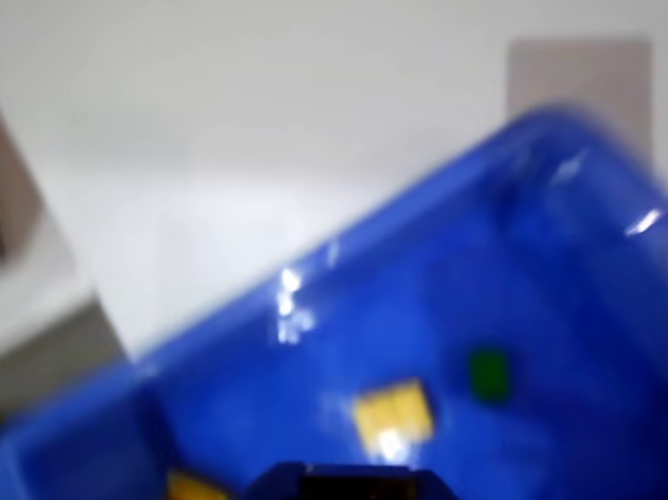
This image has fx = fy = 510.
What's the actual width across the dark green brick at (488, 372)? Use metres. 0.014 metres
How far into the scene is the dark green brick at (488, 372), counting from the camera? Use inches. 7.1 inches
